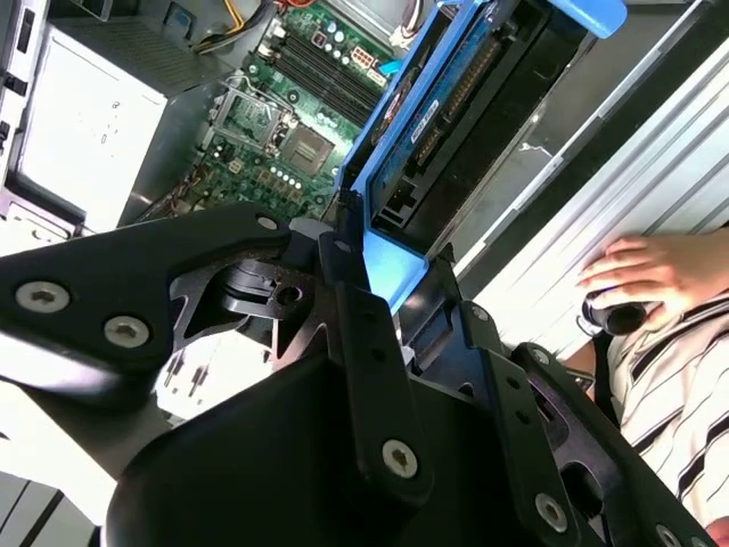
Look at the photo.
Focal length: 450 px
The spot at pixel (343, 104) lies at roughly 42.2 cm from the camera.
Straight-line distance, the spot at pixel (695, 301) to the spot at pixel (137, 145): 54.2 cm.
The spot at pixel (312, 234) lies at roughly 12.4 cm from the camera.
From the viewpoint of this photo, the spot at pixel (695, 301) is 46.7 cm away.
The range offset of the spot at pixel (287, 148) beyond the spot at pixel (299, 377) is 37.0 cm.
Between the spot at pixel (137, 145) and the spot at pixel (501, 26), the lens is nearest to the spot at pixel (501, 26).
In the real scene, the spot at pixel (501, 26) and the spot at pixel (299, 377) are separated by 10.6 cm, point to point.
